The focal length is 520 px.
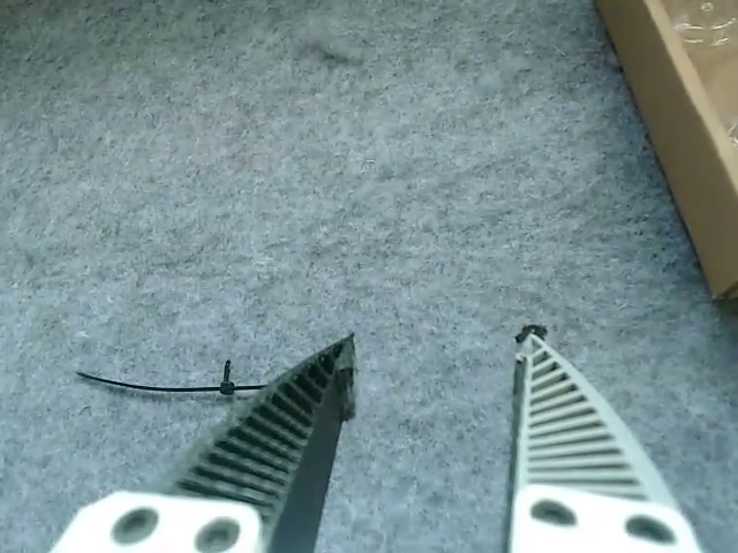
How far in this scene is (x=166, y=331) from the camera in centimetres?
23.0

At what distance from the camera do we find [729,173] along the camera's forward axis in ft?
0.509

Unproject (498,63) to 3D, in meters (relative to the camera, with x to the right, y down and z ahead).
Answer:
(0.060, -0.096, 0.238)

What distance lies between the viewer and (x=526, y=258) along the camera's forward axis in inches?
8.04

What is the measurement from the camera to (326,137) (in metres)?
0.246

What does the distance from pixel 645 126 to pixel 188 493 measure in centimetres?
21.1

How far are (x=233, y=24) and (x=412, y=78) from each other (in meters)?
0.111

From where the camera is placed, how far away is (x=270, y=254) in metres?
0.231

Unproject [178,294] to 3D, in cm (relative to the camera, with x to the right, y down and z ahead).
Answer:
(-8.6, 0.9, 23.5)

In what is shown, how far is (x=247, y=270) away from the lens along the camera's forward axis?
231 millimetres

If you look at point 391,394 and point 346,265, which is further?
point 346,265

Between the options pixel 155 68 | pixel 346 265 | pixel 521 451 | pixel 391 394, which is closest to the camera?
pixel 521 451

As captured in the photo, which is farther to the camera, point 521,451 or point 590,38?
point 590,38

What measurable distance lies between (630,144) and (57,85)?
12.02 inches

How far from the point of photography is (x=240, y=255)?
0.235 meters

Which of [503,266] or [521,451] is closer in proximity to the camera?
[521,451]

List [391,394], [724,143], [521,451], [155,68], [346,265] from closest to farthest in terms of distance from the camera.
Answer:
[521,451], [724,143], [391,394], [346,265], [155,68]

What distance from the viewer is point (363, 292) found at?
0.215 meters

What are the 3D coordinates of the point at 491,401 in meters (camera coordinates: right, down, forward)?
(0.045, 0.046, 0.189)

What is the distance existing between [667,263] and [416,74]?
13.7cm

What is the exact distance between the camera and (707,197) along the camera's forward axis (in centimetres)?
17.0

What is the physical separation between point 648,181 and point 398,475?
0.147 m

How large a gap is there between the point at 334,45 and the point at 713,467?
0.239 m
